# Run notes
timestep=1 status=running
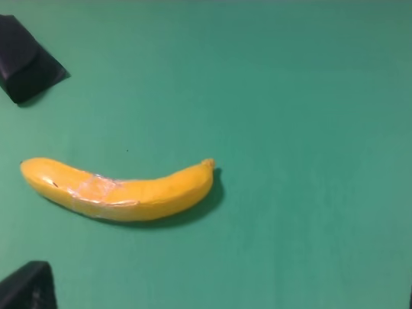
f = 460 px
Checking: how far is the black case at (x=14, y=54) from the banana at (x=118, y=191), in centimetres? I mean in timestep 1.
23.4 centimetres
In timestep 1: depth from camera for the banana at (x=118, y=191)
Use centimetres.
40.5 centimetres
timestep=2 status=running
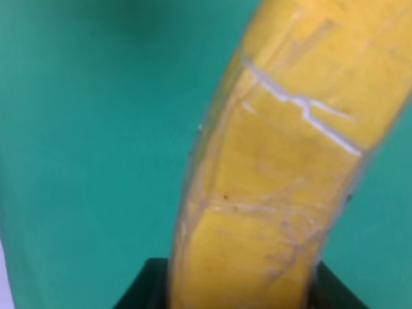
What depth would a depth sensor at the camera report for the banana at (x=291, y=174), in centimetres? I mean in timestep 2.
8.8 centimetres
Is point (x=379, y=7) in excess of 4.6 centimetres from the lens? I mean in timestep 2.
yes
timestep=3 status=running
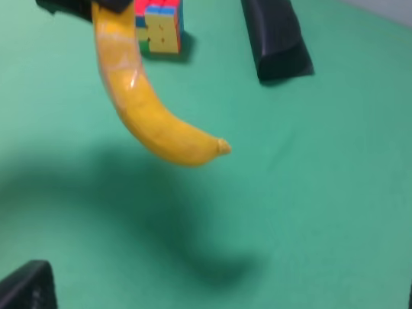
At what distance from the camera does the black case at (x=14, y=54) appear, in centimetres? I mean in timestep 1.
52.9 centimetres
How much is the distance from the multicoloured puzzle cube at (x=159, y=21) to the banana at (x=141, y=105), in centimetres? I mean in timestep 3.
27.1 centimetres
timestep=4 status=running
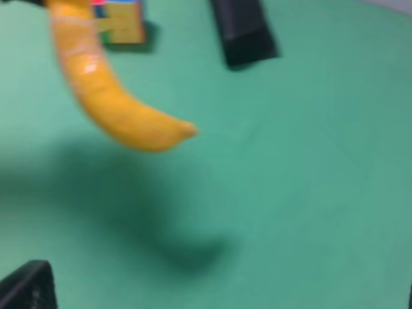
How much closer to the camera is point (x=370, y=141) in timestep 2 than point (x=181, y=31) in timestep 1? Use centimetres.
52.3 centimetres
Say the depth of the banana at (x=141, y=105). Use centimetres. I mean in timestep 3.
34.5 centimetres
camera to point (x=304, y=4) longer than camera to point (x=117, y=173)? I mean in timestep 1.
yes
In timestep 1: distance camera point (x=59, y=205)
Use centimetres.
43.8 centimetres
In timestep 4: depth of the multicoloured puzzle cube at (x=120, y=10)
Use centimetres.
56.6 centimetres
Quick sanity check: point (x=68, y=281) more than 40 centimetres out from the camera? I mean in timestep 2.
no
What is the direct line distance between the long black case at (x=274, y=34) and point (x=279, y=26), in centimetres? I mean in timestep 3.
1.8 centimetres
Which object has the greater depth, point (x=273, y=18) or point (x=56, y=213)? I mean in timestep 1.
point (x=273, y=18)
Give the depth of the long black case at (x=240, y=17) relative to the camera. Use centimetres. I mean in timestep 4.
55.2 centimetres
